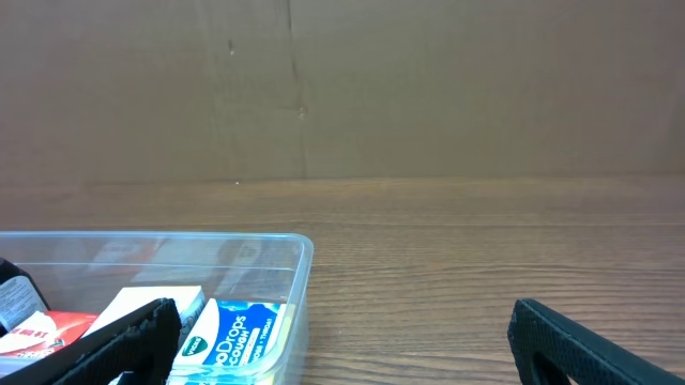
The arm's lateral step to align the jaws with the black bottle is 28 cm left.
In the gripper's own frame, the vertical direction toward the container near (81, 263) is down.
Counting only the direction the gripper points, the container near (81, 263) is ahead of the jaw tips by 20 cm.
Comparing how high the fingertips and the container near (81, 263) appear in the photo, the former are lower.
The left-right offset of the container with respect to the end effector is 25 cm left.
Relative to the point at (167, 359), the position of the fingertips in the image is higher.
